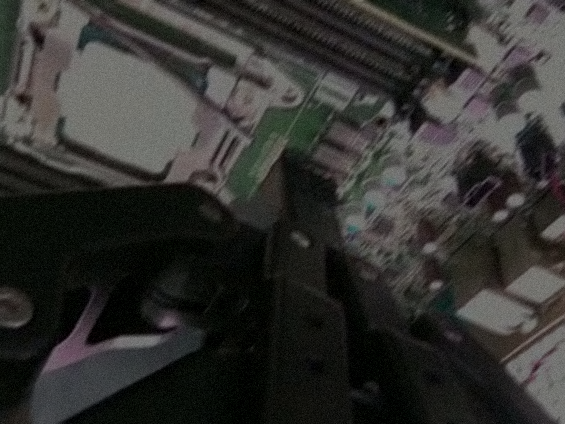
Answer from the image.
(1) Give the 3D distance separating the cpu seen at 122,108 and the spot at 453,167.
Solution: 11.7 cm
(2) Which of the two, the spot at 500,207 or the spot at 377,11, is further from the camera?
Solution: the spot at 500,207
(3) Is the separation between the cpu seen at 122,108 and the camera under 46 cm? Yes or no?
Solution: yes
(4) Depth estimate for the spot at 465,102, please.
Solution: 18.1 cm
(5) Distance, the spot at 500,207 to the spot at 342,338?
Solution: 14.0 cm
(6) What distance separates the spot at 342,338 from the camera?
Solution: 9.1 cm
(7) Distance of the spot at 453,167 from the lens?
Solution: 21.7 cm
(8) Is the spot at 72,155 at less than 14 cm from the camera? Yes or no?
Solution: no
